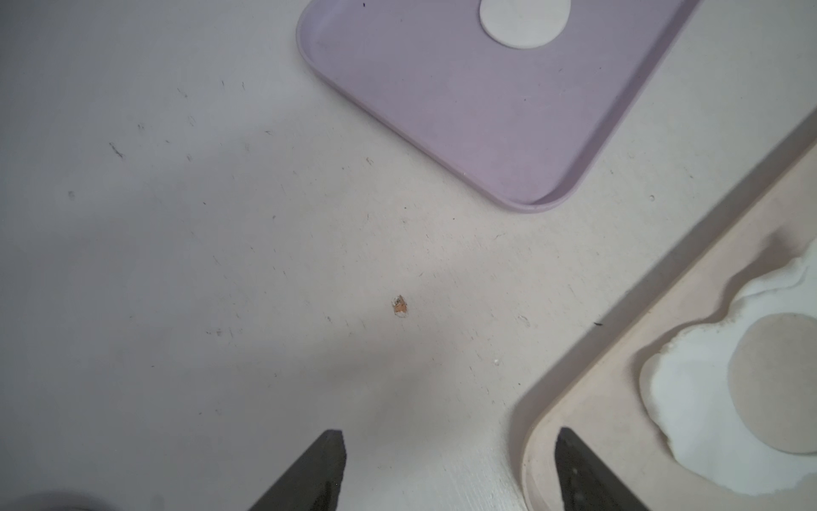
Operator: How far should the end effector advance along its axis to be level with the dough seen at x=689, y=398? Report lengths in centimetres.
Robot: 4cm ahead.
Operator: Which way must you shift to be aligned with the dough seen at x=689, y=398: left or right?
Robot: It's right for the dough seen at x=689, y=398.
